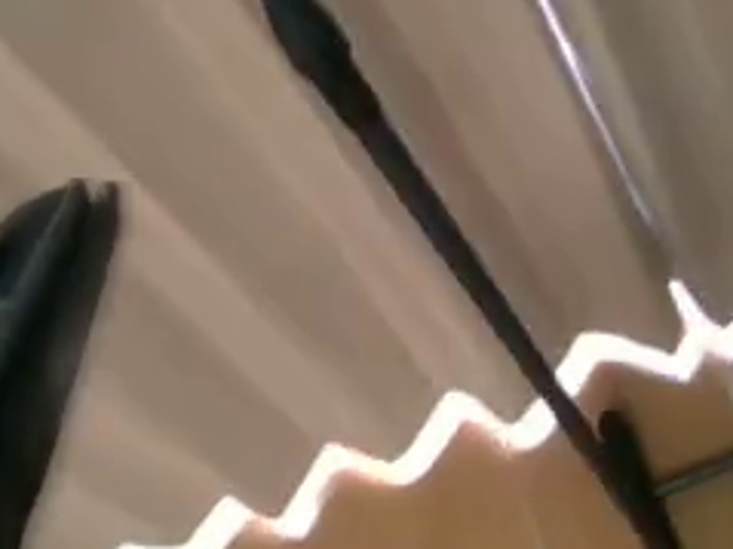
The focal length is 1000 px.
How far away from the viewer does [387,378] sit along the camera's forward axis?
3.742 feet

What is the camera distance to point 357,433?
120.9 centimetres

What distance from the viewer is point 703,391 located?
1145 mm

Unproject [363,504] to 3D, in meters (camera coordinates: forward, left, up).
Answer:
(1.342, 0.005, -0.304)

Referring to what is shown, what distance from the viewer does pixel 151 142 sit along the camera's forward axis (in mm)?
848

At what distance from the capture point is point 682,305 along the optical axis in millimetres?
1093

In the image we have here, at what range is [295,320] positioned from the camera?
1.04 m

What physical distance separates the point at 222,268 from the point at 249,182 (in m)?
0.12

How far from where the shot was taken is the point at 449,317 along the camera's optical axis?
3.542 feet

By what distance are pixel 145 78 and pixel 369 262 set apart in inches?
11.76

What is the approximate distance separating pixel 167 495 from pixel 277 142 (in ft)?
1.90

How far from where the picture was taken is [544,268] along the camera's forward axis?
3.418ft

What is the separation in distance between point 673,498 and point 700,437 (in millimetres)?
76

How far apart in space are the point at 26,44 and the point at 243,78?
0.545ft

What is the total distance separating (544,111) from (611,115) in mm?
59

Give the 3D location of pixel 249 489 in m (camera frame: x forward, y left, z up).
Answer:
(1.269, 0.147, -0.267)

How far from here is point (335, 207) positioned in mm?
923

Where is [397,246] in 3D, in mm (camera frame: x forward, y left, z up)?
(981, -29, 29)
